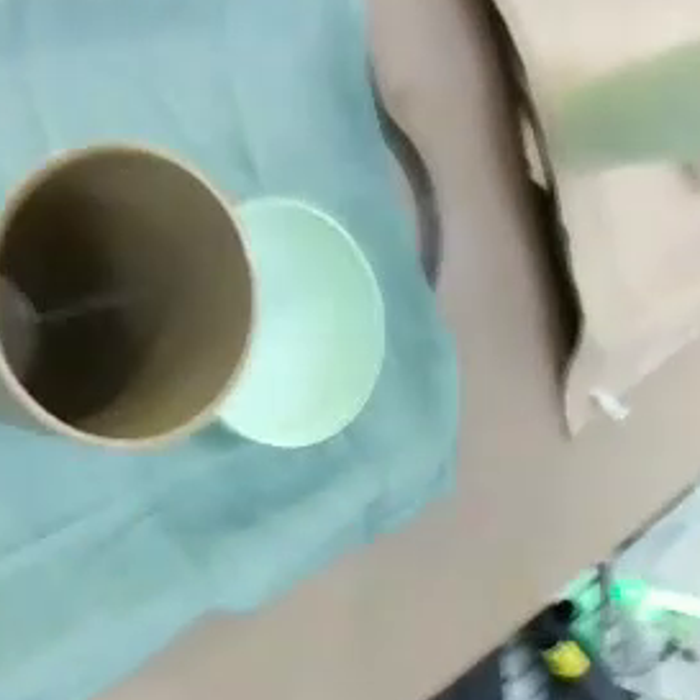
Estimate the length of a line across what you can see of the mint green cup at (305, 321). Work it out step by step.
Real size: about 11.3 cm
Opposite edges: (295, 446), (316, 208)
Apparent size = sqrt((316 - 295)^2 + (446 - 208)^2) = 239 px
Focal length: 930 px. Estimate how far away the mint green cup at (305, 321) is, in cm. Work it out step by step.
Depth = focal length * real size / apparent size = 930 * 11.3 / 239 = 44.0 cm
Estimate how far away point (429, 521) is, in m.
0.565
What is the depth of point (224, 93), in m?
0.453
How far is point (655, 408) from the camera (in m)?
0.732
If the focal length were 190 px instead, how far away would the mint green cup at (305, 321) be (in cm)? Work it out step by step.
Depth = focal length * real size / apparent size = 190 * 11.3 / 239 = 9.0 cm
